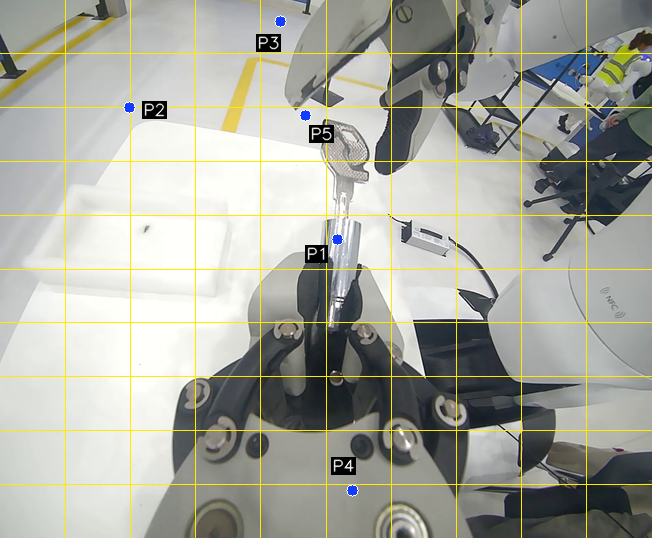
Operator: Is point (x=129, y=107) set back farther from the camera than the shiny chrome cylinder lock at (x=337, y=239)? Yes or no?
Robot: Yes
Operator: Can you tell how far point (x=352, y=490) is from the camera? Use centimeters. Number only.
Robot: 4.7
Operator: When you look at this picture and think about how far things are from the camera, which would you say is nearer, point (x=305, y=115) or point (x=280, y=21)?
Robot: point (x=305, y=115)
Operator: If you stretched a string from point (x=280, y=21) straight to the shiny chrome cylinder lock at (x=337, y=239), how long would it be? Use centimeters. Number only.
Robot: 458.2
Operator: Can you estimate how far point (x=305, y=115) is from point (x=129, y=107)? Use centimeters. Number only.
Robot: 125.2
